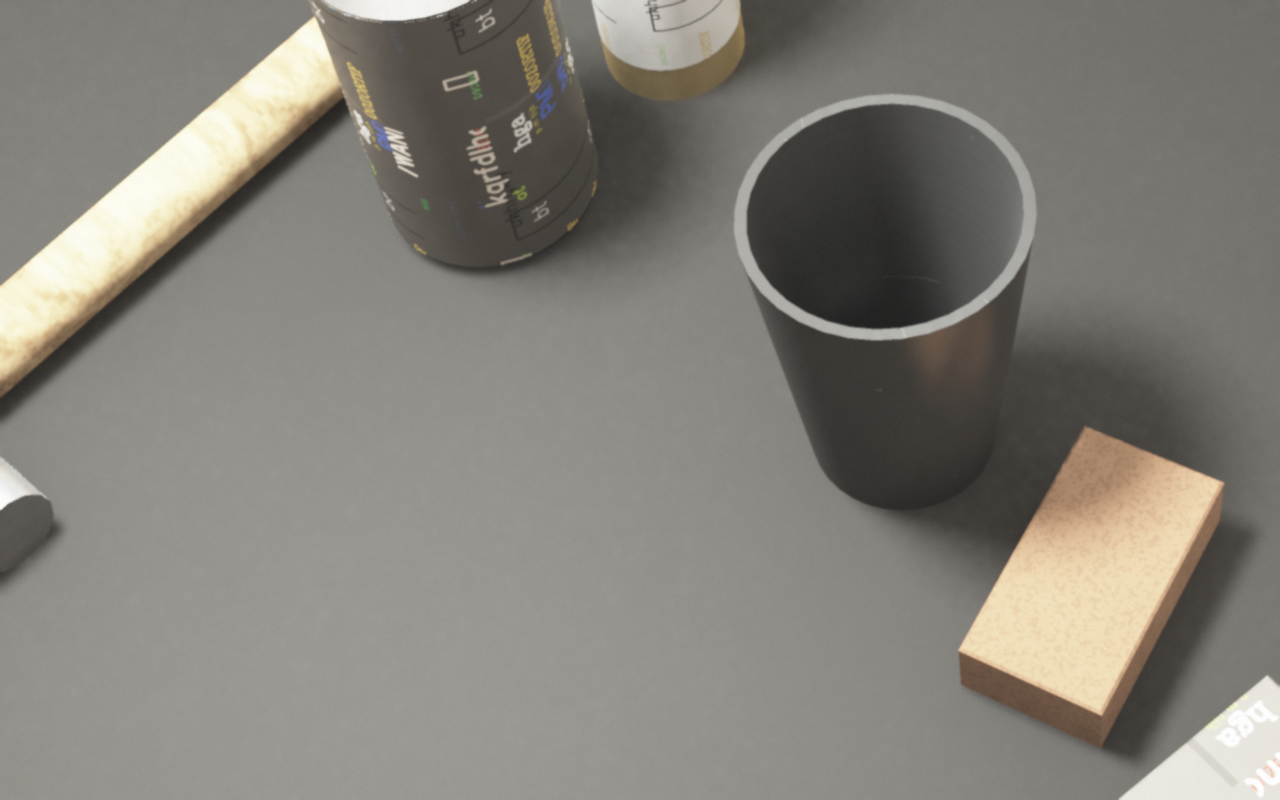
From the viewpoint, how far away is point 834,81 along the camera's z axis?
2.524ft

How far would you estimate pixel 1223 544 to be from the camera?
2.195 feet

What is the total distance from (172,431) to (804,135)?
22.0cm

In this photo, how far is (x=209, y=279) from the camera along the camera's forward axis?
762mm

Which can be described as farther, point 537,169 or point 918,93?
point 918,93

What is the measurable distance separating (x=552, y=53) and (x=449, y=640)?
16.5 cm

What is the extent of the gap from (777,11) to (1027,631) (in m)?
0.241

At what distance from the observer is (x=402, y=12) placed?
0.649 m

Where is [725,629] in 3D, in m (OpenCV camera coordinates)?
(0.023, 0.062, 0.676)

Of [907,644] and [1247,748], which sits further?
[907,644]

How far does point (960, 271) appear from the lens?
0.671 meters

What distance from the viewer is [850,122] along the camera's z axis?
0.636 metres

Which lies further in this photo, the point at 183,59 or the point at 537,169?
the point at 183,59

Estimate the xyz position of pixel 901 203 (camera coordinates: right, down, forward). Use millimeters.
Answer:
(69, -52, 660)

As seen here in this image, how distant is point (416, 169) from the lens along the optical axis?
70.7cm

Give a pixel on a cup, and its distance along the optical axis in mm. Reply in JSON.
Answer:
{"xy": [891, 257], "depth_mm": 677}

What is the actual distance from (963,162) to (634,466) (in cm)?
13.5

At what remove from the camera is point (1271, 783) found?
1.977 ft
